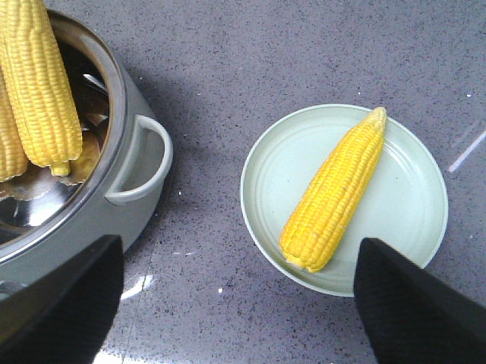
Question: To centre the pot at <114, 202> in the frame, would a right or left pan of the camera help?
Answer: left

Question: Suppose a robot drags the pot at <114, 202> a little to the left. Relative to the image, is that toward the centre or away from the centre?
Answer: away from the centre

Question: As the camera sees it, are both 'the gripper isn't right of the corn' and 'the corn isn't left of the gripper' true?
Answer: yes

